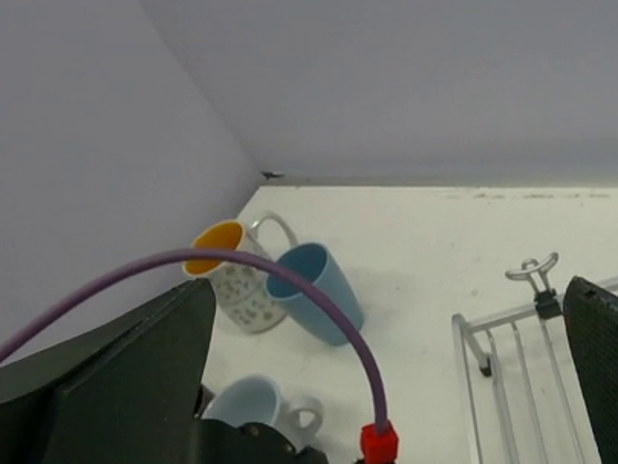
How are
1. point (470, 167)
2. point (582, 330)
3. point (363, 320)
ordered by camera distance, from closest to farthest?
point (582, 330), point (363, 320), point (470, 167)

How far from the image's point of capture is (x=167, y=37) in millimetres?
918

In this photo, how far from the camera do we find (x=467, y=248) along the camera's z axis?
676 millimetres

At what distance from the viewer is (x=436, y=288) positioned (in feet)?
2.163

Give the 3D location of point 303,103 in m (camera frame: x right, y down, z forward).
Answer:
(-0.006, -0.184, 0.864)

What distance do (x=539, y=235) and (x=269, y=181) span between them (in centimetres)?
52.6

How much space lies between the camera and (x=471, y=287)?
24.93 inches

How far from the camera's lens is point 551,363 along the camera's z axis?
521 mm

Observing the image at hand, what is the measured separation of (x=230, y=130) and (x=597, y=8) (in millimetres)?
638

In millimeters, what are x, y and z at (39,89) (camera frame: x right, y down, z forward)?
(-342, -182, 810)

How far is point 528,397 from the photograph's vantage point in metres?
0.512

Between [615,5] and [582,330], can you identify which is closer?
[582,330]

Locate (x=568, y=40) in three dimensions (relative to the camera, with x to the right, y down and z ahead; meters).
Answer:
(0.258, -0.191, 0.565)

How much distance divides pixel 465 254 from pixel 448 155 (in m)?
0.170

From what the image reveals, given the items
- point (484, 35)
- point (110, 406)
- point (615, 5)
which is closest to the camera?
point (110, 406)

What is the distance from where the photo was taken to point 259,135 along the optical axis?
3.248 ft

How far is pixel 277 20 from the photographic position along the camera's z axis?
0.766 meters

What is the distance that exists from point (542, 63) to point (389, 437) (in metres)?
0.444

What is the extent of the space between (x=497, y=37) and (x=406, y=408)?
1.278 ft

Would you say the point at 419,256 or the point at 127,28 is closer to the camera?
the point at 419,256

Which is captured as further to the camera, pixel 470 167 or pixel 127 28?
pixel 127 28

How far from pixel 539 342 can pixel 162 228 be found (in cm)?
60.1

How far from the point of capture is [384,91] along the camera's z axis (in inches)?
29.78
